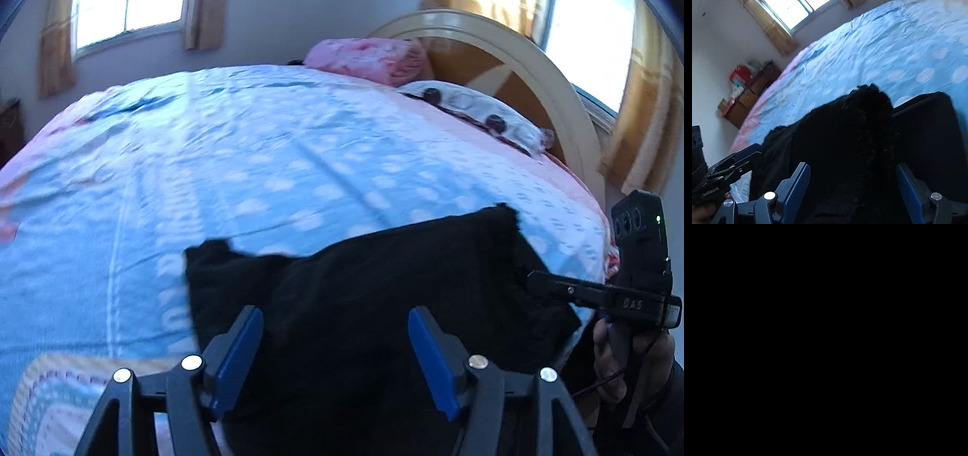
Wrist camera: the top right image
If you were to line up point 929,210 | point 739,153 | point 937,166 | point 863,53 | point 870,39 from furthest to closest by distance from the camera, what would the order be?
1. point 870,39
2. point 863,53
3. point 739,153
4. point 937,166
5. point 929,210

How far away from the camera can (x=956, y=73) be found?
0.453 feet

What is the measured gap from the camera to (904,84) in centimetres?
20.5

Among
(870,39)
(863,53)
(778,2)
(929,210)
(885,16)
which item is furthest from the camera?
(778,2)

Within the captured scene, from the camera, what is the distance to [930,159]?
3.93 inches

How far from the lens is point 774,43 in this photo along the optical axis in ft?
7.434

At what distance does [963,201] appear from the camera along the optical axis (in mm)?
62

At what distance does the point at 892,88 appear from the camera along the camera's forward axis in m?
0.219

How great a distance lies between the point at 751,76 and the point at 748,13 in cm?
117.5

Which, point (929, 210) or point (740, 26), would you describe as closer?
point (929, 210)

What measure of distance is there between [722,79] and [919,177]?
296.5 centimetres

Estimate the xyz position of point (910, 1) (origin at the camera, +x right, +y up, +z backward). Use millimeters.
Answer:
(417, 641, -614)

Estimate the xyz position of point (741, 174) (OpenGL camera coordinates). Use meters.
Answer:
(-0.127, -0.082, -0.176)

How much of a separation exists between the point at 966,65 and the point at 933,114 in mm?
96

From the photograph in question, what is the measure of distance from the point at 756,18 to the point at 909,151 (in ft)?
9.171

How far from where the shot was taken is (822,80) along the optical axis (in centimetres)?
46.8

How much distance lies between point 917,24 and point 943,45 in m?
0.219

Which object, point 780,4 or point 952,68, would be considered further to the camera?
point 780,4

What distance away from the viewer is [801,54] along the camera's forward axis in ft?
4.417

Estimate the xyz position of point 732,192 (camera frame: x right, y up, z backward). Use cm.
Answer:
(-34.6, -26.2, -39.7)

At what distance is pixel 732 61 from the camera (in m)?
2.460

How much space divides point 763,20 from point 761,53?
64.8 centimetres
